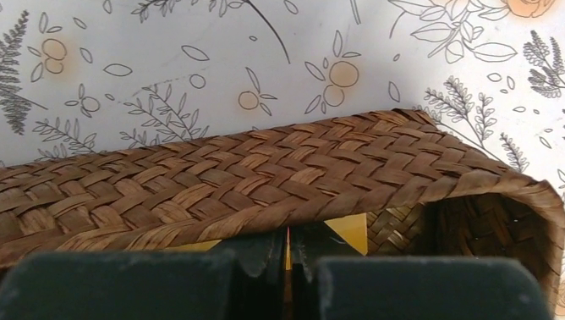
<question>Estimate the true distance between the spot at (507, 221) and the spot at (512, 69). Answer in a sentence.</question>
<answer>Measured in 3D, the distance from the spot at (507, 221) to the spot at (512, 69) is 8.0 centimeters.</answer>
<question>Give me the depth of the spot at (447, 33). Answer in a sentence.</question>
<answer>The depth of the spot at (447, 33) is 15.1 centimeters.</answer>
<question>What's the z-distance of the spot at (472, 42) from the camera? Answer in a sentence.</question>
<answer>The picture puts the spot at (472, 42) at a depth of 15.3 centimeters.</answer>
